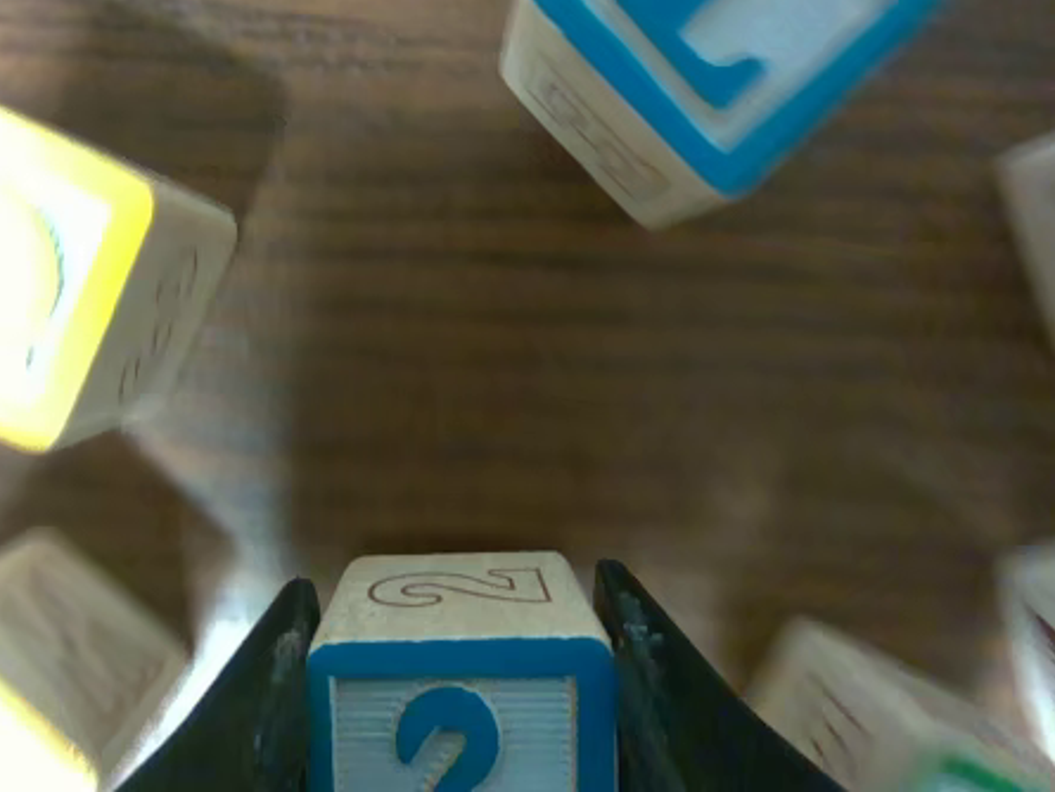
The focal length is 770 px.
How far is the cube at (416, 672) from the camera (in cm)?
7.1
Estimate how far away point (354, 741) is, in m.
0.070
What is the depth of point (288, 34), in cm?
10.4
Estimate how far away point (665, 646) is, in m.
0.073
